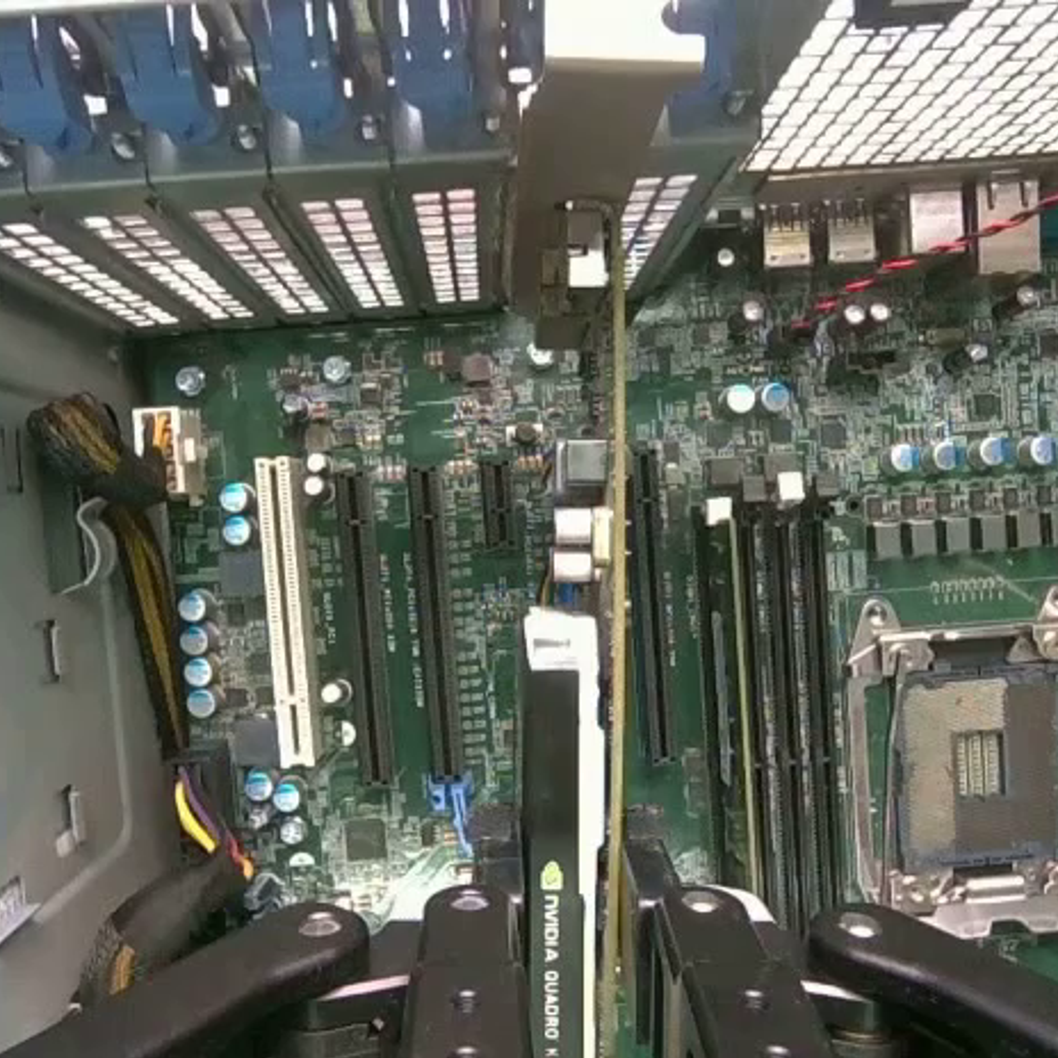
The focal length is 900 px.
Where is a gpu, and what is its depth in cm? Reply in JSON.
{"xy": [564, 847], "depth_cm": 13.3}
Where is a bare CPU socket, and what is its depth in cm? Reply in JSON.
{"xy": [974, 764], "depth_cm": 26.6}
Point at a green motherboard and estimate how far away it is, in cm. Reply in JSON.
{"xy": [883, 457], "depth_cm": 25.8}
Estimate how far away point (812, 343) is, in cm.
26.0
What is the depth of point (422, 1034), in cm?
7.8
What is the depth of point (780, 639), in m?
0.26
